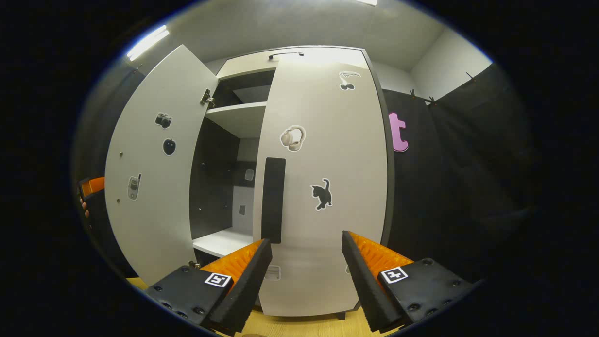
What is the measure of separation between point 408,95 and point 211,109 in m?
1.256

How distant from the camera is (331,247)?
242mm

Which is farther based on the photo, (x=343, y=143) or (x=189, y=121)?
(x=189, y=121)

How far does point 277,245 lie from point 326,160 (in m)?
0.197

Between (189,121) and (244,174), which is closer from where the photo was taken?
(189,121)

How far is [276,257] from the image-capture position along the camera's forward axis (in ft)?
0.797

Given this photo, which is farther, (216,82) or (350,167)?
(216,82)

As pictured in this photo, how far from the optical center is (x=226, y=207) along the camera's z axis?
0.564m

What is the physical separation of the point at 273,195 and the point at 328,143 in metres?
0.146

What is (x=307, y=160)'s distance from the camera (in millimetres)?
274

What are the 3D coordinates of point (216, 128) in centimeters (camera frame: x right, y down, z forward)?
(-28.7, -15.7, 47.0)

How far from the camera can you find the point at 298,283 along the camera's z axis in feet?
0.756

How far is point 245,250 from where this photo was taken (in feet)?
0.367

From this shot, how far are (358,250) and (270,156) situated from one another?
0.739ft

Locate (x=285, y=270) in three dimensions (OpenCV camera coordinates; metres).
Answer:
(-0.027, 0.221, 0.237)

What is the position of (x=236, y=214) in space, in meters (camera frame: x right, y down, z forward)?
(-0.272, 0.222, 0.600)

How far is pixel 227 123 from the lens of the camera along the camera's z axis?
0.467 m

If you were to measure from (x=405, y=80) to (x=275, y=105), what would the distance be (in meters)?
2.112

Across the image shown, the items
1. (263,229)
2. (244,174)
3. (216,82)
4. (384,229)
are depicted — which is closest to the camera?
(263,229)

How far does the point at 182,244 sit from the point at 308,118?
497 millimetres

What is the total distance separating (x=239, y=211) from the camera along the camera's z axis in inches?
23.63

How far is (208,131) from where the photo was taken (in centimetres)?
42.5

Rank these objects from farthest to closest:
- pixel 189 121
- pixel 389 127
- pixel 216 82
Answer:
pixel 216 82 > pixel 189 121 > pixel 389 127
